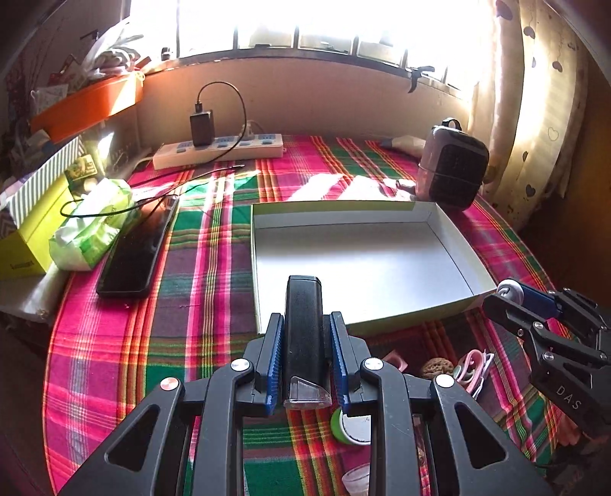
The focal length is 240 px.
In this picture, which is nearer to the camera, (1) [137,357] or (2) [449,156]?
(1) [137,357]

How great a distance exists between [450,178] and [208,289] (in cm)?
35.3

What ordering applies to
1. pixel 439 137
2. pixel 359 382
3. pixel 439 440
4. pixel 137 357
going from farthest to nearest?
pixel 439 137, pixel 137 357, pixel 359 382, pixel 439 440

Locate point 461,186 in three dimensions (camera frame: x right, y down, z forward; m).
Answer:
(0.242, -0.115, 0.295)

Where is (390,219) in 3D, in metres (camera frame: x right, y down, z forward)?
(0.109, -0.051, 0.286)

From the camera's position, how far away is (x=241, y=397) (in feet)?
0.214

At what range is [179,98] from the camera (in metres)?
0.394

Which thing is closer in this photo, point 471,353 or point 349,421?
point 349,421

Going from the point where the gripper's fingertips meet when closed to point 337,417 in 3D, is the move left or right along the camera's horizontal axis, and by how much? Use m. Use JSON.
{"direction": "right", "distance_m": 0.023}

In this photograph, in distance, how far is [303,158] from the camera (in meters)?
0.408

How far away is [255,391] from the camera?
0.070 meters

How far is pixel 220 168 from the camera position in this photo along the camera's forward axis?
0.365m

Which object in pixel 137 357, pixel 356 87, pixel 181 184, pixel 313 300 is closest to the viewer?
pixel 313 300

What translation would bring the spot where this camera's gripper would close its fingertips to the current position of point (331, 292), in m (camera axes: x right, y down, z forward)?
(0.024, -0.005, 0.082)

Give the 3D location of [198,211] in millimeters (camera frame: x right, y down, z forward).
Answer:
(-138, -62, 278)

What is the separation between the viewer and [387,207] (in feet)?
0.894

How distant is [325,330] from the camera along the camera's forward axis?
0.107m

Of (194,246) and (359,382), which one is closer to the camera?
(359,382)

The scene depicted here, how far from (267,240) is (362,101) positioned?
0.471 meters

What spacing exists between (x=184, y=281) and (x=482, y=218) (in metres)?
0.485

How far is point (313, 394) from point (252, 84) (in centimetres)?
57.4

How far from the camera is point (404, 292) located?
0.719ft

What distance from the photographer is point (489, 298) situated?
0.124 metres

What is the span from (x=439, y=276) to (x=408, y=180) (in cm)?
21.0

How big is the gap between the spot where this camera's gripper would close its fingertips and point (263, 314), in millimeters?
69

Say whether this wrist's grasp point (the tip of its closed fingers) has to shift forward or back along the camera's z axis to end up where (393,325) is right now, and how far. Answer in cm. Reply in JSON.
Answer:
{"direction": "forward", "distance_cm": 4.5}

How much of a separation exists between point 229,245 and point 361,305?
0.485 ft
